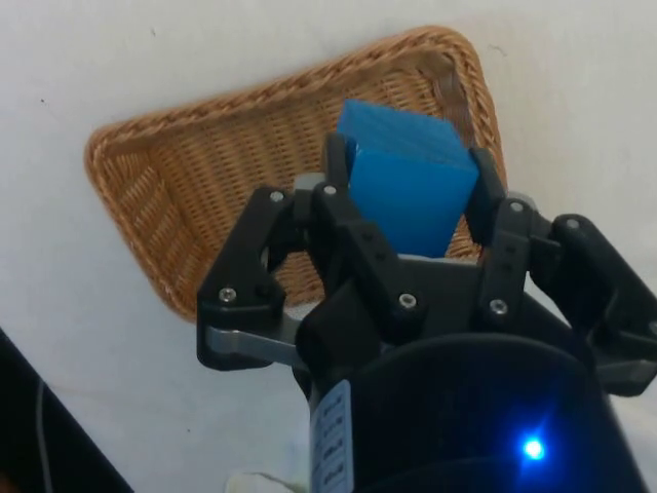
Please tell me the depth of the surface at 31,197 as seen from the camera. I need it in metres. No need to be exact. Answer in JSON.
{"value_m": 0.56}
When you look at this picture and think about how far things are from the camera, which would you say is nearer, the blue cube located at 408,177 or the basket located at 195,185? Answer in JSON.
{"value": "blue cube"}
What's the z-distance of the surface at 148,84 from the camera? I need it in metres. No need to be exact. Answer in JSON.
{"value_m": 0.50}
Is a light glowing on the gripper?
Yes, a small light is glowing on the gripper.
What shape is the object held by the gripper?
The held object is shaped like a cube or block.
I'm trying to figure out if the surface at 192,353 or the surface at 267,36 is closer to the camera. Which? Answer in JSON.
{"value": "surface at 267,36"}
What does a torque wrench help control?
How tightly a bolt is fastened
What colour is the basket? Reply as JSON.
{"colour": "brown"}
